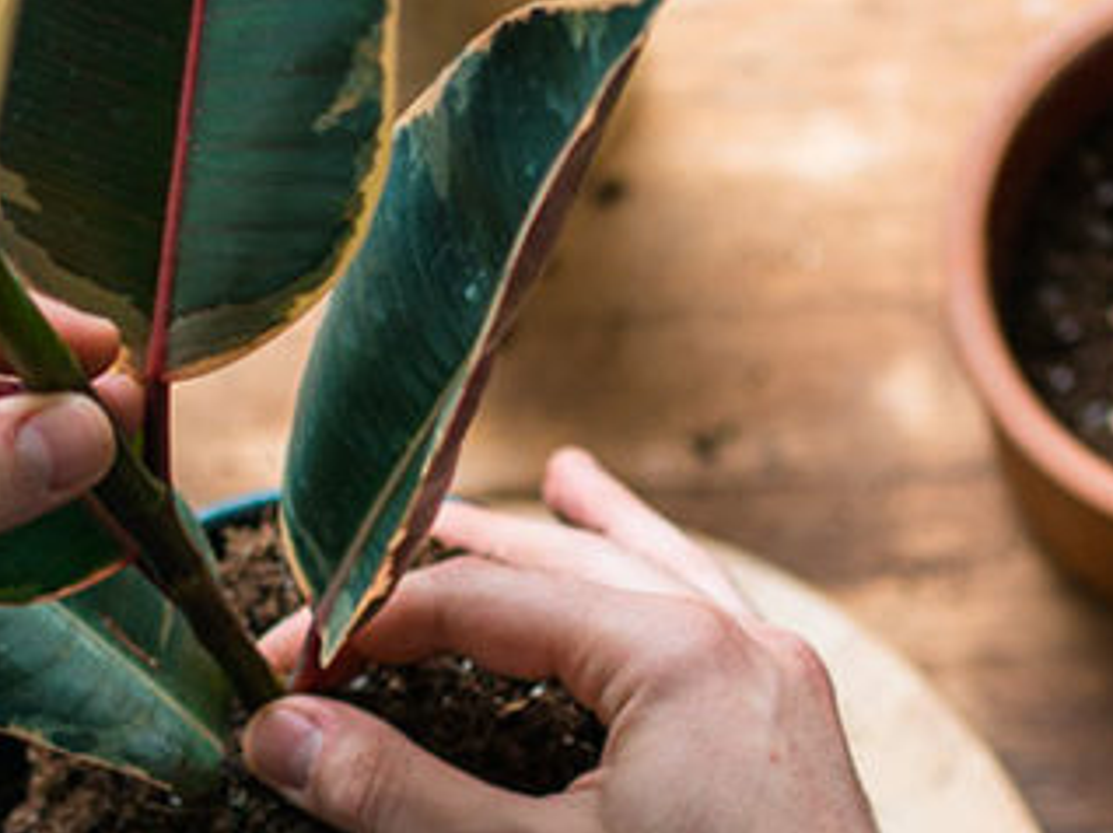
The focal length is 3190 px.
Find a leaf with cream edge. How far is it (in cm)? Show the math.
Location: (442, 292)
Opposite edges: (309, 670), (568, 5)
Size in pixels = √((568 - 309)² + (670 - 5)²) = 714 px
Actual size ≈ 14.3 cm
Distance = focal length · actual size / size in pixels = 3190 · 14.3 / 714 = 63.9 cm
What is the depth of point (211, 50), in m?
0.621
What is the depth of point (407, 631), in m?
0.736
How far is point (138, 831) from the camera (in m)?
0.743
